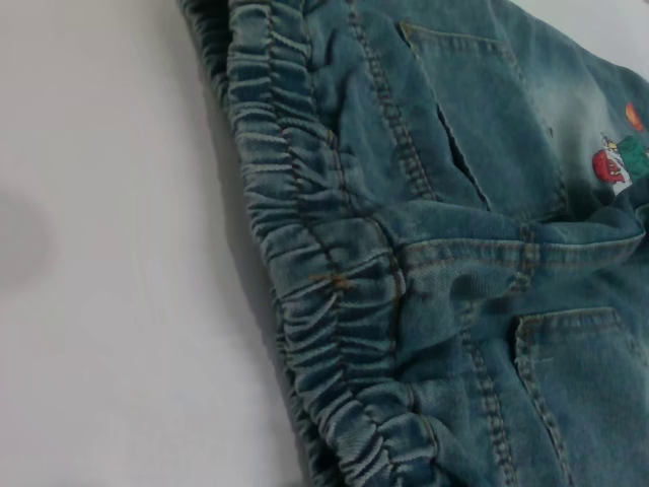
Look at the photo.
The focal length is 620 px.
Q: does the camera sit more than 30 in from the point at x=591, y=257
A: Nope
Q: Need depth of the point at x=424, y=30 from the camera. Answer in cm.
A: 31.8 cm
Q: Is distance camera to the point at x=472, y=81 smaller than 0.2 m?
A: Nope
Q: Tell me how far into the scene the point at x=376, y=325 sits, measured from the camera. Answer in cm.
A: 21.4 cm
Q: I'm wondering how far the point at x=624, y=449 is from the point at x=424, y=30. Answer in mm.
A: 230 mm
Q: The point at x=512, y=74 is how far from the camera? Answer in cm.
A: 36.9 cm
